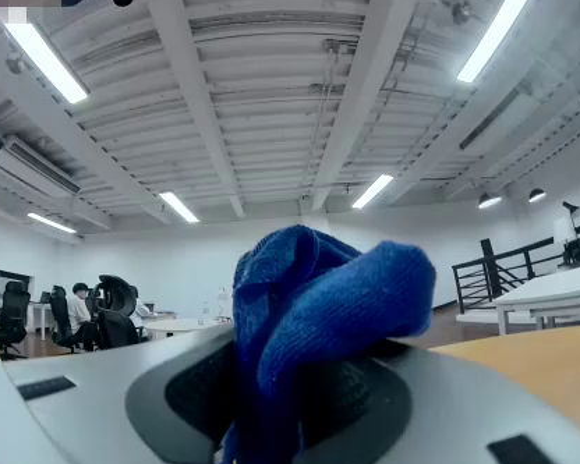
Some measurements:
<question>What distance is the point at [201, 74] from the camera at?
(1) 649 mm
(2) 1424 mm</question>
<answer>2</answer>
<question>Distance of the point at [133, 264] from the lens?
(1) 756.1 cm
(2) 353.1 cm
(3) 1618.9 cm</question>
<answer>2</answer>
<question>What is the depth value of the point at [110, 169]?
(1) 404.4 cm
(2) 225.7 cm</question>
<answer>2</answer>
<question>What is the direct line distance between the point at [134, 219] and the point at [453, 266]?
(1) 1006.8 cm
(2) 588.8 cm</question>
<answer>2</answer>
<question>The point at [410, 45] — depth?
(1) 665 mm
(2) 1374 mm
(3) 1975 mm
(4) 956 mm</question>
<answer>2</answer>
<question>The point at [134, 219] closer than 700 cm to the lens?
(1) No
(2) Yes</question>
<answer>2</answer>
